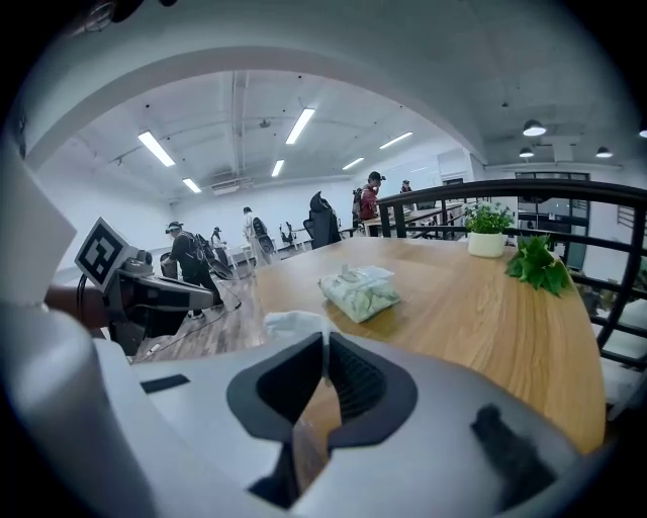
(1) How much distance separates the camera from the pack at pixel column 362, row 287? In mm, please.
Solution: 280 millimeters
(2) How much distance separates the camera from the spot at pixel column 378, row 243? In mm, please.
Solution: 849 millimeters
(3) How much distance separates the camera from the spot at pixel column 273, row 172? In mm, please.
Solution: 4421 millimeters
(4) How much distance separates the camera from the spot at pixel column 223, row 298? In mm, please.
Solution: 2595 millimeters
